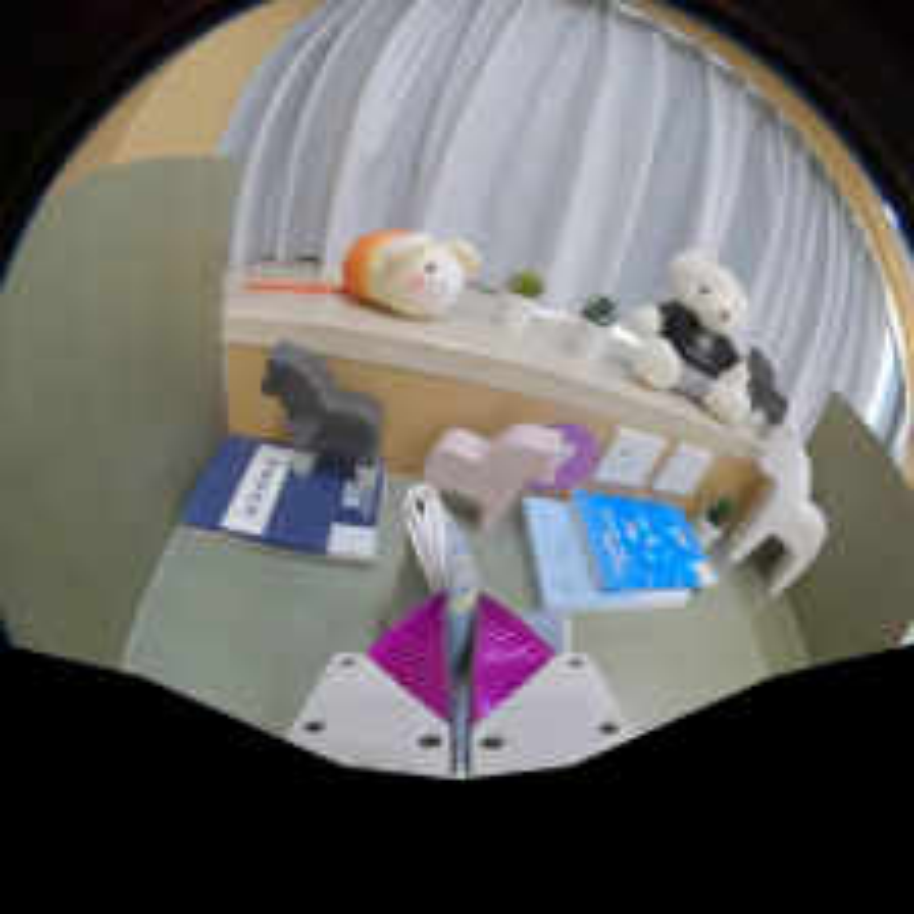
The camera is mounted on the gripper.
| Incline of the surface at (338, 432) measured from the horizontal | 89 degrees |
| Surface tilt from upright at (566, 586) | 90 degrees |
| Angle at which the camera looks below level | 36 degrees |
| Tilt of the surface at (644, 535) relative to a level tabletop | 1 degree |
